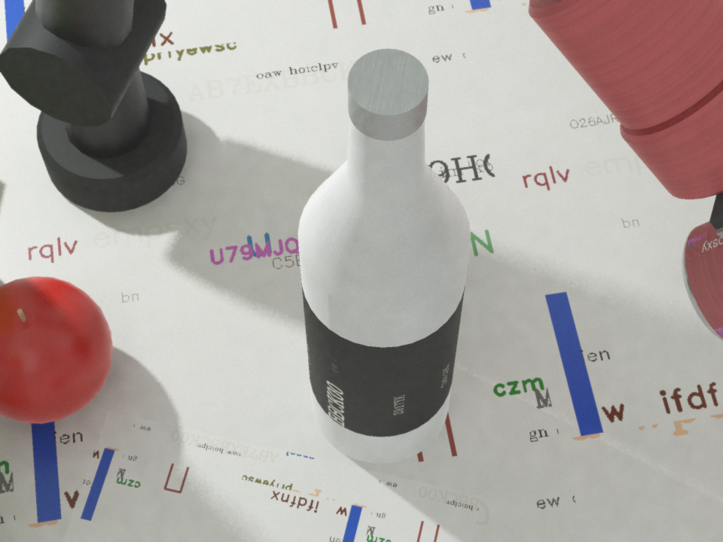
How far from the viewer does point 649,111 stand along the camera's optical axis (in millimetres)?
626

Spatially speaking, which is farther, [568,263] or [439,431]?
[568,263]

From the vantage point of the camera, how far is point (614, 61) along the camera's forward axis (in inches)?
24.20

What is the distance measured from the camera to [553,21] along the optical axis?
2.019ft

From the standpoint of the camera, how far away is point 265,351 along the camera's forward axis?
80.8 cm

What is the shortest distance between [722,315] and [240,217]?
0.971ft

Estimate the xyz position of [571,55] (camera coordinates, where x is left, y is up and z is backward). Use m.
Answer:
(-0.092, 0.095, -0.628)

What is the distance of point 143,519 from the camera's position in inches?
29.99

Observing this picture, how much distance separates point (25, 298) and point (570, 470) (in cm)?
30.4

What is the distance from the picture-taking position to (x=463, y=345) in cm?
80.9

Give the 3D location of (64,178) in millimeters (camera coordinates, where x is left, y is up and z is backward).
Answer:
(171, 53, -826)

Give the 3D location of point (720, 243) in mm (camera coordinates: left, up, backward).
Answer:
(-174, 13, -693)

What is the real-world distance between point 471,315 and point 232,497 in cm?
17.1

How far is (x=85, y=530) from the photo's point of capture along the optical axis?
0.76m

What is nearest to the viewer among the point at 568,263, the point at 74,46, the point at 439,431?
the point at 74,46

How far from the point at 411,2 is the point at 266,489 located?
33.9 cm

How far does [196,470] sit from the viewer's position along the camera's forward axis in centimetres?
77.4

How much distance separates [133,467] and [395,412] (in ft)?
0.52

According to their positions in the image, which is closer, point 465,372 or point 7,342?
point 7,342

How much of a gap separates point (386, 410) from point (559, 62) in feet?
0.98

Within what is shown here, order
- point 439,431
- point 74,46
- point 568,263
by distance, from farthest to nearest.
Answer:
point 568,263 > point 439,431 > point 74,46

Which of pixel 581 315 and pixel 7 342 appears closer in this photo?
pixel 7 342

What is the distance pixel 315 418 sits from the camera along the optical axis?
78.7 centimetres
